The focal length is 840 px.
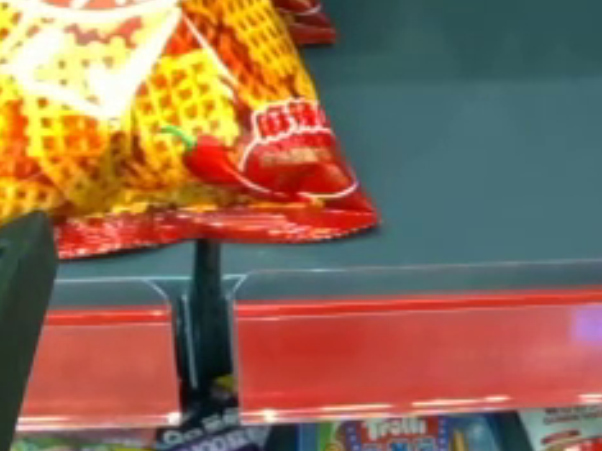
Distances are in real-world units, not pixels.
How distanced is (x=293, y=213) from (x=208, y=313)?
43mm

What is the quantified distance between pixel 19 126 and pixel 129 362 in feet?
0.263

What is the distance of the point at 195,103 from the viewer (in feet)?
0.822

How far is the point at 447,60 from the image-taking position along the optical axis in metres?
0.371

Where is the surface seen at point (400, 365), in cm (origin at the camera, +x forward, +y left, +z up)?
(26.8, -3.2, -4.5)

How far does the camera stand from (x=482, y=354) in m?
0.267

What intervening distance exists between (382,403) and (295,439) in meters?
0.409

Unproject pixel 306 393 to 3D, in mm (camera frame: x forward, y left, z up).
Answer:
(269, -1, -55)

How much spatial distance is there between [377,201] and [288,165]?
47 mm

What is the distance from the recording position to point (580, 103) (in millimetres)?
348

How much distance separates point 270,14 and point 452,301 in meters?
0.112

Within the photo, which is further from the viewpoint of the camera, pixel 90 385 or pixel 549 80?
pixel 549 80

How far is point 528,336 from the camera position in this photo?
0.265 metres

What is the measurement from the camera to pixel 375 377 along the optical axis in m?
0.269

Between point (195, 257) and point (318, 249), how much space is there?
0.041 m

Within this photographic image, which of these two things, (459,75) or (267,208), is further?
(459,75)

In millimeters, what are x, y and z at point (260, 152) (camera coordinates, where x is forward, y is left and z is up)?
(262, 13, 22)

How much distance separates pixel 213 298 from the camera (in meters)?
0.271

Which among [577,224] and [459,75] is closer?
[577,224]

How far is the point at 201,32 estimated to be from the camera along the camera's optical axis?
25.1 cm

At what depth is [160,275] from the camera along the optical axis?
0.271m
